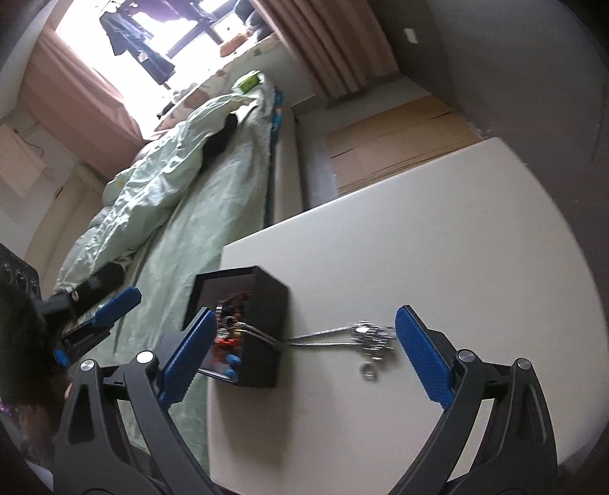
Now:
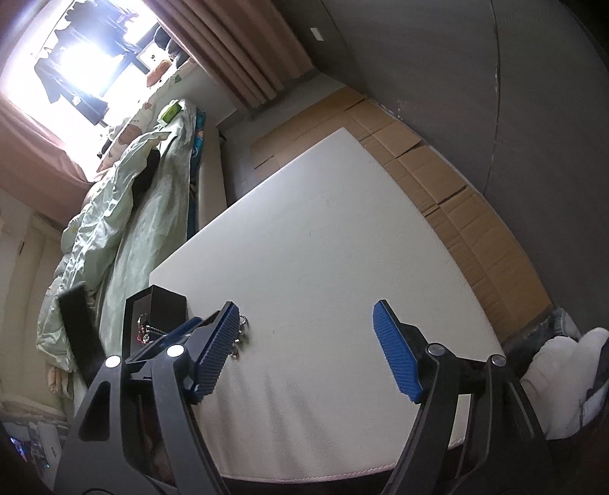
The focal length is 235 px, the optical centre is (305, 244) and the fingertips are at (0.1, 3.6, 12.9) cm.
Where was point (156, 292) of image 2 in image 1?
[259, 275]
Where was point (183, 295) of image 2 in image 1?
[286, 286]
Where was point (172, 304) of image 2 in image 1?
[276, 293]
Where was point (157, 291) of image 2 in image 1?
[260, 274]
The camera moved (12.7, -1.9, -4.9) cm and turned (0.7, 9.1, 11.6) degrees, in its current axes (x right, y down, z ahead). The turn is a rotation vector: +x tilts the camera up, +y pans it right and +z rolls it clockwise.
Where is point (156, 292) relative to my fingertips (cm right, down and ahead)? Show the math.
Match in image 1: (259, 275)
Lens distortion: too large to triangulate
Estimated depth ≈ 26.1 cm
Right of the camera ≈ -19.8 cm
Down from the camera ≈ 6.4 cm
Offset = (right, down, depth) - fingertips = (-19.8, 6.4, 26.1) - (0.1, 3.6, 12.9) = (-19.9, 2.8, 13.2) cm
Between the fingers? no
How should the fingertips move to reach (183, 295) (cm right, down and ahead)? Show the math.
Match in image 1: (286, 286)
Lens distortion: too large to triangulate
Estimated depth ≈ 30.5 cm
Right of the camera ≈ -17.9 cm
Down from the camera ≈ 7.5 cm
Offset = (right, down, depth) - fingertips = (-17.9, 7.5, 30.5) - (0.1, 3.6, 12.9) = (-18.0, 3.9, 17.6) cm
Between the fingers? no
